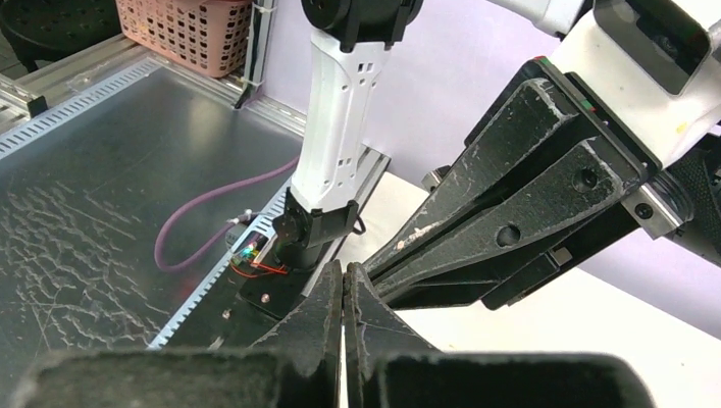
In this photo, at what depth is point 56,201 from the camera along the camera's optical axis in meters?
0.575

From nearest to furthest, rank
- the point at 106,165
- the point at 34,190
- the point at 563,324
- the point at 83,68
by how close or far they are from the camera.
1. the point at 34,190
2. the point at 106,165
3. the point at 563,324
4. the point at 83,68

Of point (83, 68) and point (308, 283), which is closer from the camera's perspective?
point (308, 283)

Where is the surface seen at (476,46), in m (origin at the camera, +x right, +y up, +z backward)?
(0.174, 0.236, -0.674)

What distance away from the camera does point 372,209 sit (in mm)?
750

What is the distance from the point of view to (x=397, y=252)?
180mm

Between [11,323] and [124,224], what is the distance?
171 millimetres

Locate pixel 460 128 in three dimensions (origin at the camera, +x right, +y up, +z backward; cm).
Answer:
(17.1, 13.0, -76.7)

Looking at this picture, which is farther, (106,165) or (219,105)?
(219,105)

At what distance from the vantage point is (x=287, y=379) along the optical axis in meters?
0.038

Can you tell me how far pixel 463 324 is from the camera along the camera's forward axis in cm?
64.2

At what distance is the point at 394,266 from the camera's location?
0.596 ft

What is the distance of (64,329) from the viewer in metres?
0.470

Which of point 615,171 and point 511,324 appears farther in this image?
point 511,324

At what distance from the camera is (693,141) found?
0.152 m

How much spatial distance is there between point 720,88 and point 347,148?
1.112 feet

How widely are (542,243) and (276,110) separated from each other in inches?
28.76

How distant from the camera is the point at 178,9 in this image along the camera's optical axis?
76.4 cm

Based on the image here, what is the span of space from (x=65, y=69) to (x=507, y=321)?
0.845 meters

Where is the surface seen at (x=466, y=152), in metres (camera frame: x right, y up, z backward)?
(0.042, 0.020, -0.177)

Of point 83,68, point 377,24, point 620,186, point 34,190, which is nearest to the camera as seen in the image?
point 620,186

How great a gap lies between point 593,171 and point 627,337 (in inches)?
28.07

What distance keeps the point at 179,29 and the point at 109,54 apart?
0.149 meters
